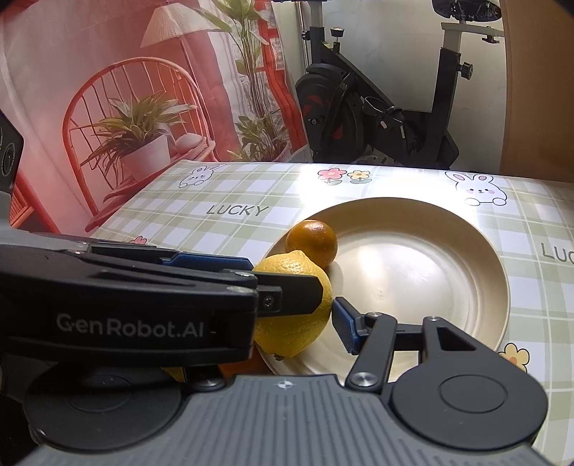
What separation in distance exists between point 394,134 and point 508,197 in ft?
2.406

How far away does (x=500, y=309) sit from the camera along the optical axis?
0.127m

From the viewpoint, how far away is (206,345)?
0.069 m

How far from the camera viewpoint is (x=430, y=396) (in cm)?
4.5

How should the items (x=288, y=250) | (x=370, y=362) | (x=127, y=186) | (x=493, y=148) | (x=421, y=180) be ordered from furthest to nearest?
(x=493, y=148) > (x=127, y=186) > (x=421, y=180) > (x=288, y=250) > (x=370, y=362)

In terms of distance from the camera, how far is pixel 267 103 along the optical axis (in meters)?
0.936

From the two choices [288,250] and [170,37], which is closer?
[288,250]

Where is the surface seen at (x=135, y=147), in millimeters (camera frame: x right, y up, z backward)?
(-381, 227, -578)

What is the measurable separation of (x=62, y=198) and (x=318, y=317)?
0.673m

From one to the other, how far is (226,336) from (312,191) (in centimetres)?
27.3

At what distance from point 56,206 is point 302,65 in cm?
130.7

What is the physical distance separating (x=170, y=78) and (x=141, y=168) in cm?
25.6

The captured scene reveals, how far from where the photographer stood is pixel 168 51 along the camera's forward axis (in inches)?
21.18

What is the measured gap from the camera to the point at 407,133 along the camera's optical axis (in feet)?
2.670

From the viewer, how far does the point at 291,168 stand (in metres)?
0.396

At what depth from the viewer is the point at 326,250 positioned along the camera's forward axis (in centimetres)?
20.5

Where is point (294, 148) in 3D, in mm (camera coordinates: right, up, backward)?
(38, 376, -1101)

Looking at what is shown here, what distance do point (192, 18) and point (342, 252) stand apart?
0.775 meters

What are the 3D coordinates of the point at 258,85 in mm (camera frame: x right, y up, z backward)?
(-97, 553, -863)

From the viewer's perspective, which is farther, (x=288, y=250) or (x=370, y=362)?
(x=288, y=250)

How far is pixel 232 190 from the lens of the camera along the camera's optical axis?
38.4cm

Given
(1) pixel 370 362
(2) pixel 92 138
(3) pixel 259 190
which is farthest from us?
(2) pixel 92 138
